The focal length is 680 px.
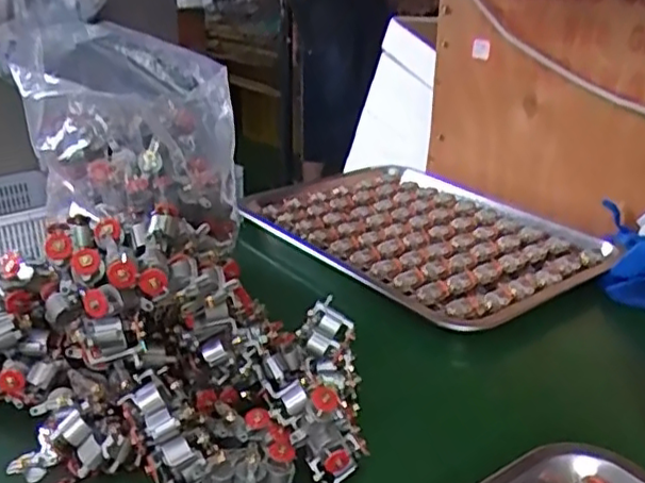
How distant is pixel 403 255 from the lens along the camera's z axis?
0.643 m

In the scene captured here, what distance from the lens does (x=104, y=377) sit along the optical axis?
398 millimetres

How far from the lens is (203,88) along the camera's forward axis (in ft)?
1.604

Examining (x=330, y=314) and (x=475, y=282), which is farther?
(x=475, y=282)

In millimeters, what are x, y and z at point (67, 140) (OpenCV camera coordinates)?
(-175, -69, 464)

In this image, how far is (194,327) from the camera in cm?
39.5

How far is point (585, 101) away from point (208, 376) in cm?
48.5

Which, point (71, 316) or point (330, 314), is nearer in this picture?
point (71, 316)

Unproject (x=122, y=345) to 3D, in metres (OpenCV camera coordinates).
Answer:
(-0.106, 0.055, 0.359)

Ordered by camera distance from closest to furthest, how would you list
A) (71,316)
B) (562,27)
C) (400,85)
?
(71,316) → (562,27) → (400,85)

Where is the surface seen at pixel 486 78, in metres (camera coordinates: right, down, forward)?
(0.190, -0.189, 0.785)

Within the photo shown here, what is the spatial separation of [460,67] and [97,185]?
0.504 metres

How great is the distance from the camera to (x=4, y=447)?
0.408 meters

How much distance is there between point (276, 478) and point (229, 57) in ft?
7.201

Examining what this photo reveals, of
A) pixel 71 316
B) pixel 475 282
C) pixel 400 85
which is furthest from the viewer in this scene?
pixel 400 85

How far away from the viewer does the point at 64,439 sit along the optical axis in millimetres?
374

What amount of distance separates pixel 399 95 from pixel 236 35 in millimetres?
1829

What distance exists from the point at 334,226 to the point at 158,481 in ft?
1.253

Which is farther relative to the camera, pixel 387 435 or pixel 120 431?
pixel 387 435

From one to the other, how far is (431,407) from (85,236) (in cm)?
24.9

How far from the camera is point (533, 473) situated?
0.383 meters

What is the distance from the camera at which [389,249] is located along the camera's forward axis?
2.150 ft

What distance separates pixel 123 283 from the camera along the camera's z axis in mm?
349
